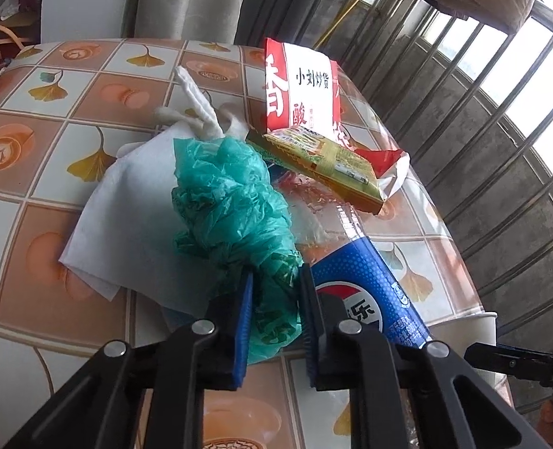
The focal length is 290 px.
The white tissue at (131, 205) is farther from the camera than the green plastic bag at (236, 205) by 0.05 m.
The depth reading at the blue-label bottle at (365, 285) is 0.16 m.
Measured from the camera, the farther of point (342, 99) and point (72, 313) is point (342, 99).
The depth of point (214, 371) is 0.07 m.
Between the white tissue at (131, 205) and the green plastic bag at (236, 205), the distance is 0.09 m.
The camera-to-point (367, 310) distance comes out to 0.15 m.
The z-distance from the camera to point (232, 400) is 0.15 m.
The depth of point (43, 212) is 0.17 m.
